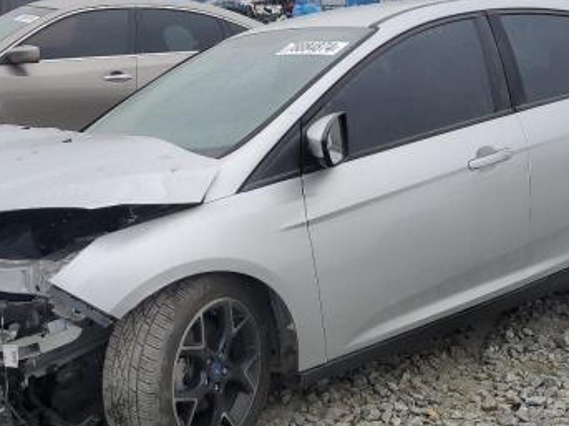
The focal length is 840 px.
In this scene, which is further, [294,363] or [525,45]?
[525,45]

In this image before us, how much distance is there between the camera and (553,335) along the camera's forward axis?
4484 millimetres

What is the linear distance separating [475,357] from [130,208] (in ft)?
6.87

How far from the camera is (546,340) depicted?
443 cm

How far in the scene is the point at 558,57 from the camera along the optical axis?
14.1 feet

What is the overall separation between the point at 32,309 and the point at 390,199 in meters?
1.48

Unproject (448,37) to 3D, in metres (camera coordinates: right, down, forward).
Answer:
(0.76, -0.81, 3.93)

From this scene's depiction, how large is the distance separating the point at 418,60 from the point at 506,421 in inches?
64.8

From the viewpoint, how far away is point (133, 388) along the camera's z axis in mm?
2917

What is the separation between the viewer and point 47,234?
10.2ft

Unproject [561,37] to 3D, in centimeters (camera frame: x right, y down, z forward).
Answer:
(142, -90, 437)

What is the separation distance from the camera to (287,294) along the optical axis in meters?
3.20

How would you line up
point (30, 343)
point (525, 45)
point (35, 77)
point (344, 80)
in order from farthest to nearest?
point (35, 77)
point (525, 45)
point (344, 80)
point (30, 343)

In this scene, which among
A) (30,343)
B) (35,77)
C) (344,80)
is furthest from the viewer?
(35,77)

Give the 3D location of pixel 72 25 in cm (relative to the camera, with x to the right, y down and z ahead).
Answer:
(-198, -174, 781)

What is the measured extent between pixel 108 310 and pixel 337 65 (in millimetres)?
1451

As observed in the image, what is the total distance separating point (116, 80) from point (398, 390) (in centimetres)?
487

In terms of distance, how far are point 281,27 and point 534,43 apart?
4.17 feet

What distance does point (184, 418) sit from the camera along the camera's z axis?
10.2 ft

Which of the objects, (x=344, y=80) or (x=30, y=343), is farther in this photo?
(x=344, y=80)

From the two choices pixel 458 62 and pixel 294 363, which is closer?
pixel 294 363

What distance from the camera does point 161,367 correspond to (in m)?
2.93

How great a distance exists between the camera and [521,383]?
3987mm
